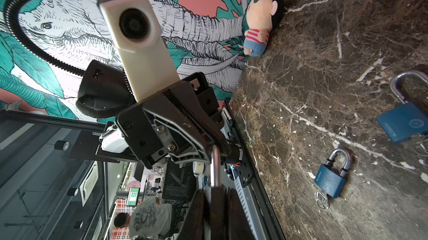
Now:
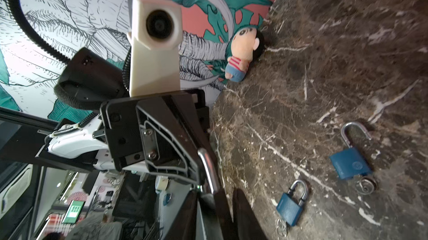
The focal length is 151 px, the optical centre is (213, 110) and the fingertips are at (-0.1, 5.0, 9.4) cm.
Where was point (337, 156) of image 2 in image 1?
[386, 116]
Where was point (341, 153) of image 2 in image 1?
[392, 112]
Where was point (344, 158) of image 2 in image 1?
[397, 117]
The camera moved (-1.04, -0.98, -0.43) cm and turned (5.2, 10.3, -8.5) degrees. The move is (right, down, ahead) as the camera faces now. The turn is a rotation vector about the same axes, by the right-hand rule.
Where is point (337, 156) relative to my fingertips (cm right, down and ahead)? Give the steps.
Same point in image 1: (386, 116)
Lens distortion: small
With the camera's turn undone = (386, 116) rotated by (-5.2, -10.3, 8.5) degrees = (332, 148)
Parallax in y = 148 - 156 = -8 px, too small to triangulate
Depth by eye: about 23.2 cm
Right of the camera: about 19.0 cm
Down from the camera: about 6.5 cm
Offset = (right, down, depth) - fingertips = (19.0, 6.5, 23.2) - (-0.1, 5.0, 9.4) = (19.1, 1.5, 13.8) cm
Is that point where the fingertips would close? no
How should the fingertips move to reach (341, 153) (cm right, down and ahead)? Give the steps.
Same point in image 1: (392, 112)
Lens distortion: small
With the camera's turn undone = (392, 112) rotated by (-5.2, -10.3, 8.5) degrees = (337, 145)
Parallax in y = 145 - 153 = -8 px, too small to triangulate
Depth by eye: about 23.0 cm
Right of the camera: about 19.5 cm
Down from the camera: about 6.1 cm
Offset = (right, down, depth) - fingertips = (19.5, 6.1, 23.0) - (-0.1, 5.0, 9.4) = (19.6, 1.1, 13.6) cm
Is that point where the fingertips would close? no
